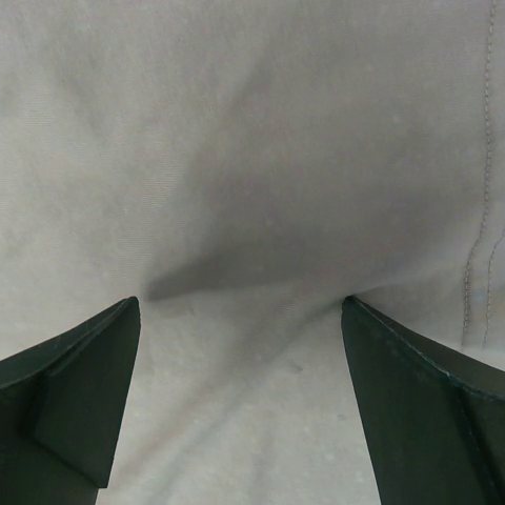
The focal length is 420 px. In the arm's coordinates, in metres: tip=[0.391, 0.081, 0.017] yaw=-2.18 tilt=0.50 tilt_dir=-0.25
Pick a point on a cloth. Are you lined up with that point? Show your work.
Cloth: pixel (239, 163)
Going straight down, the gripper lands at: (244, 297)
Error right in the image ≈ -0.002 m
Error up in the image ≈ 0.051 m
Image right, in the arm's axes = (cos(yaw), sin(yaw)) = (cos(-2.18), sin(-2.18)) = (-0.572, -0.820)
Image up, in the arm's axes = (-sin(yaw), cos(yaw)) = (0.820, -0.572)
Move = error right × image right + error up × image up = -0.002 × (-0.572, -0.820) + 0.051 × (0.820, -0.572) = (0.043, -0.028) m
Target = tip + move = (0.391, 0.081) + (0.043, -0.028) = (0.434, 0.053) m
Length of the move = √(0.043² + (-0.028)²) = 0.051 m
Lined up (within 0.02 m)? 0.051 ≥ 0.02, so no
